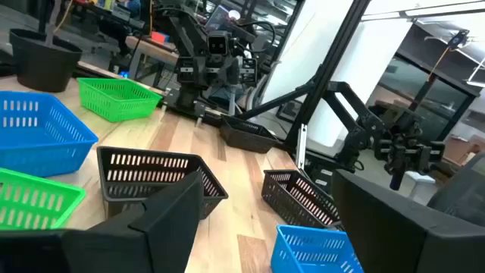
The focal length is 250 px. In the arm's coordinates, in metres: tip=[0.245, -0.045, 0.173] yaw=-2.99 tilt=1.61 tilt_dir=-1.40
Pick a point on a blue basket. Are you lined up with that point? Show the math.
Blue basket: at (31, 152)
Spot straight below the gripper: below the picture
Error right in the picture: about -0.214 m
Error up in the picture: about 0.158 m
Picture right, in the arm's axes = (cos(yaw), sin(yaw)) = (cos(-2.99), sin(-2.99)) = (-0.989, -0.151)
Picture up, in the arm's axes = (-sin(yaw), cos(yaw)) = (0.151, -0.989)
Move = error right * picture right + error up * picture up = -0.214 * (-0.989, -0.151) + 0.158 * (0.151, -0.989) = (0.236, -0.124) m
New position = tip + move = (0.245, -0.045) + (0.236, -0.124) = (0.481, -0.169) m
Distance to move = sqrt(0.236^2 + (-0.124)^2) = 0.267 m
Lined up (within 0.02 m)? 0.267 >= 0.02, so no
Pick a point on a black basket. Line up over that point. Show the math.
Black basket: at (137, 171)
Spot straight below the gripper: below the picture
Error right in the picture: about -0.115 m
Error up in the picture: about 0.233 m
Picture right, in the arm's axes = (cos(yaw), sin(yaw)) = (cos(-2.99), sin(-2.99)) = (-0.989, -0.151)
Picture up, in the arm's axes = (-sin(yaw), cos(yaw)) = (0.151, -0.989)
Move = error right * picture right + error up * picture up = -0.115 * (-0.989, -0.151) + 0.233 * (0.151, -0.989) = (0.149, -0.213) m
New position = tip + move = (0.245, -0.045) + (0.149, -0.213) = (0.394, -0.258) m
Distance to move = sqrt(0.149^2 + (-0.213)^2) = 0.260 m
Lined up to begin with (within 0.02 m)? 0.260 >= 0.02, so no
